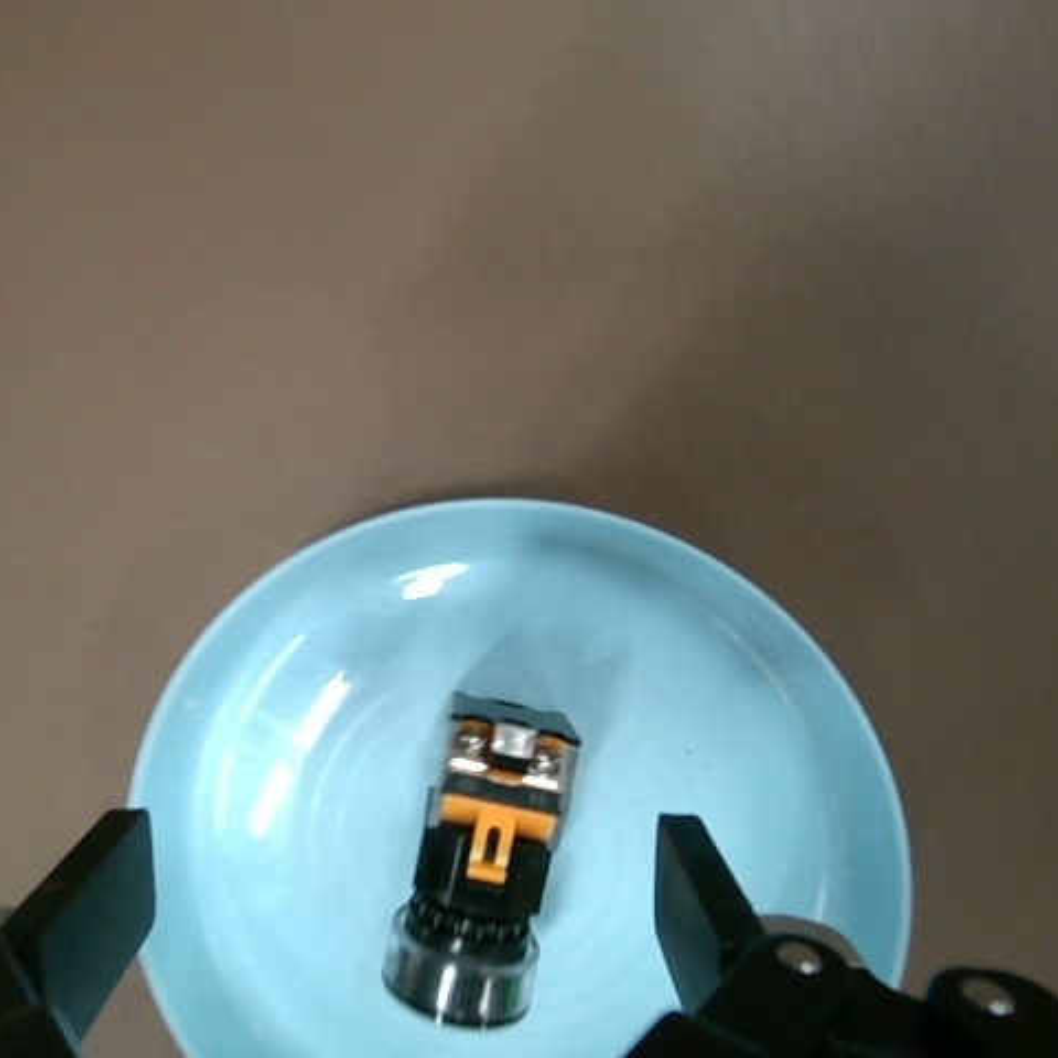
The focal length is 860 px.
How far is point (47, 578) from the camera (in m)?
0.227
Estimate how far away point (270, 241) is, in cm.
21.1
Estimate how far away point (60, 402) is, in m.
0.221
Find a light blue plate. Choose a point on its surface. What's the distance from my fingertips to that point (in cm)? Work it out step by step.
Where the fingertips would meet: at (405, 861), depth: about 16.4 cm
Light blue plate: at (287, 761), depth: about 21.6 cm
Ahead = object depth - fingertip depth = 21.6 - 16.4 = 5.2 cm
Right of the fingertips: about -3.3 cm
Down from the fingertips: about -0.6 cm
Distance = sqrt(ahead^2 + right^2 + down^2) = sqrt(5.2^2 + (-3.3)^2 + (-0.6)^2) = 6.2 cm
